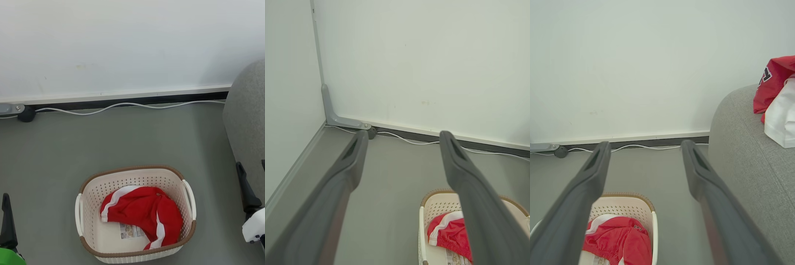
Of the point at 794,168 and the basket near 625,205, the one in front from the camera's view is the point at 794,168.
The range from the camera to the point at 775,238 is 23.2 centimeters.
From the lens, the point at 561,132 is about 74.9 centimeters away.
